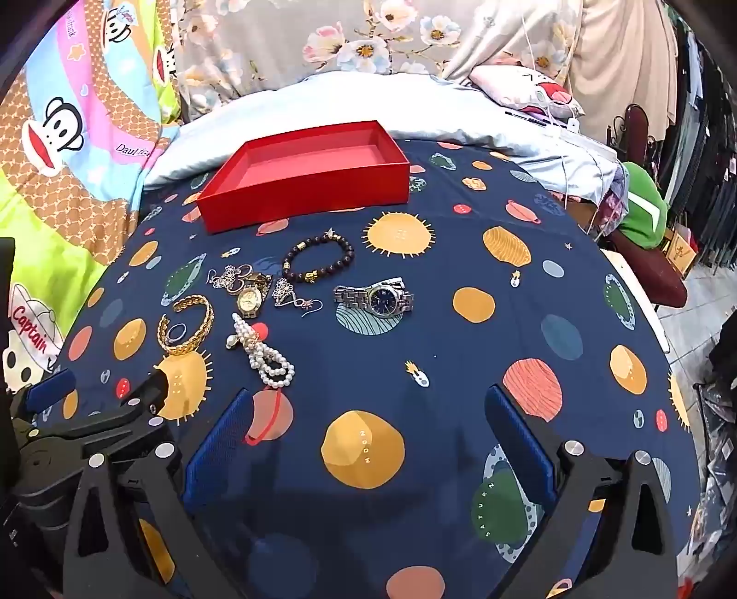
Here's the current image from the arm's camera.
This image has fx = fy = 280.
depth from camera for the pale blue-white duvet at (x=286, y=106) 67.8 centimetres.
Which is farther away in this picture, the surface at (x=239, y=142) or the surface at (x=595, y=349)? The surface at (x=239, y=142).
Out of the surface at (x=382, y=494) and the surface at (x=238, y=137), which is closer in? The surface at (x=382, y=494).
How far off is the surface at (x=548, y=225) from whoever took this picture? 28.3 centimetres.
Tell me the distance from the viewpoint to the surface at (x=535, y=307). 20.5 centimetres.
